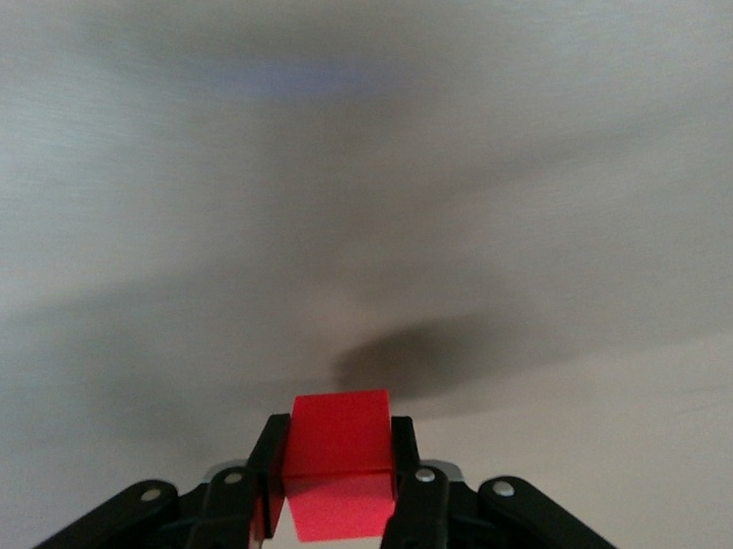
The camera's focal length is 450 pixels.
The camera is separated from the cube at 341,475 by 13 centimetres.
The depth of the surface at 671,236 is 14 centimetres.
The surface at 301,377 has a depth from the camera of 18 centimetres.
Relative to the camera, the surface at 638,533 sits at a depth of 22 centimetres.
